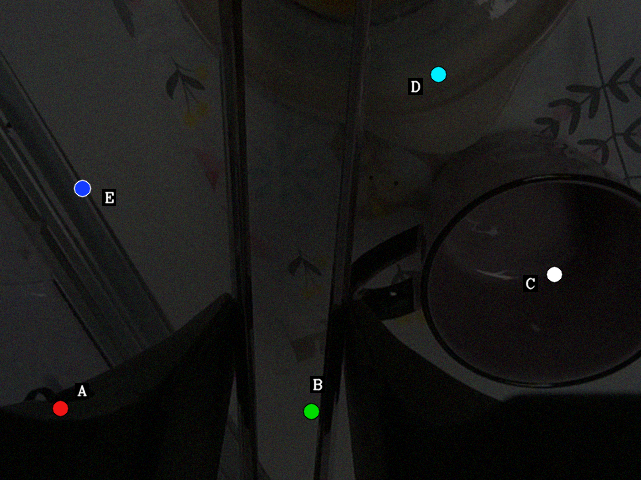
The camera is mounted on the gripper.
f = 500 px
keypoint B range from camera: 13 inches
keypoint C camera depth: 10 inches
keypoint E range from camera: 12 inches
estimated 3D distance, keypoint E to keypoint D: 8 inches
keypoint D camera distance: 9 inches
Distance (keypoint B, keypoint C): 7 inches
